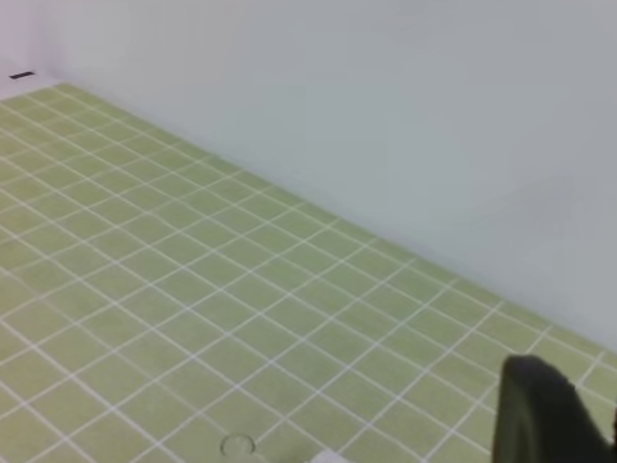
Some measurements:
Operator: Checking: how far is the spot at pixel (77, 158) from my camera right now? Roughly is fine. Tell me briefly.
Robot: Estimated at 870 mm.
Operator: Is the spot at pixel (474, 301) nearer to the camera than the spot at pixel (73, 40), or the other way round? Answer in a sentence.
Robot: Pretty sure it's the spot at pixel (474, 301).
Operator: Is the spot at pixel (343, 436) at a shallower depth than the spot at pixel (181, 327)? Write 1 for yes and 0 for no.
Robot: 1
